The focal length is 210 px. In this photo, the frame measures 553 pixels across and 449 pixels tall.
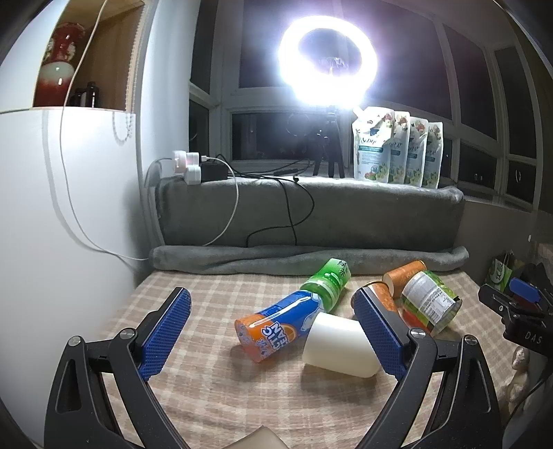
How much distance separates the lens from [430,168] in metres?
0.51

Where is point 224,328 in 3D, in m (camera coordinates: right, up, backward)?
(-0.076, -0.156, -0.304)

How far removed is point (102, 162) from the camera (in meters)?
0.32

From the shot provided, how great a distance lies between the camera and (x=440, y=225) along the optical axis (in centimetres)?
44.0

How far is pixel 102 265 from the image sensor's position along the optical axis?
13.10 inches

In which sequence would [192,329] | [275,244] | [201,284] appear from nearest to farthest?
1. [192,329]
2. [201,284]
3. [275,244]

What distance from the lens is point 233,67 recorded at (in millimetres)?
933

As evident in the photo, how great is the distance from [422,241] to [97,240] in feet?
2.49

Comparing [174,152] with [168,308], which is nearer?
[168,308]

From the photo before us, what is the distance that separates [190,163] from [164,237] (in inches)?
7.89

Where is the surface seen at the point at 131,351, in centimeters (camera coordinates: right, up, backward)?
(-5.4, -4.7, -5.8)

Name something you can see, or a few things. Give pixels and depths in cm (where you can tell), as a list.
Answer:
- white cup [340,343]: 20.7 cm
- orange-and-blue bottle [272,326]: 24.6 cm
- white cabinet [52,225]
- checked tablecloth [221,390]: 19.9 cm

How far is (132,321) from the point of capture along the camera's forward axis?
289 millimetres

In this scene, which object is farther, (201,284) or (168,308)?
(201,284)

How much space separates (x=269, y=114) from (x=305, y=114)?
0.20 metres

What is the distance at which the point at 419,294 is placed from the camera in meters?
0.27

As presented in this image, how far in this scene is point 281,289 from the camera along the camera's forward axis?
0.41 m

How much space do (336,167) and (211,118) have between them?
2.742 ft
